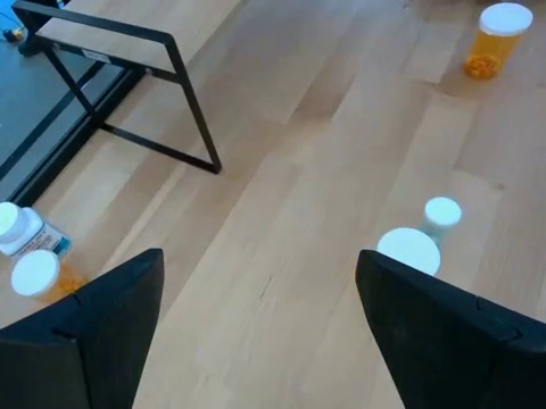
[request] whats the distance gripper tips -> the white cap at pixel (507,17)
In millimetres, please. Leave out the unit.
[reply] 443
[request] Looking at the image, how far left or right of the fingertips is the white bottle at pixel (14,227) (millimetres)?
[reply] left by 218
[request] How far forward must the end effector still travel before its fingertips come level with the white bottle at pixel (14,227) (millimetres)? Leave out the unit.
[reply] 232
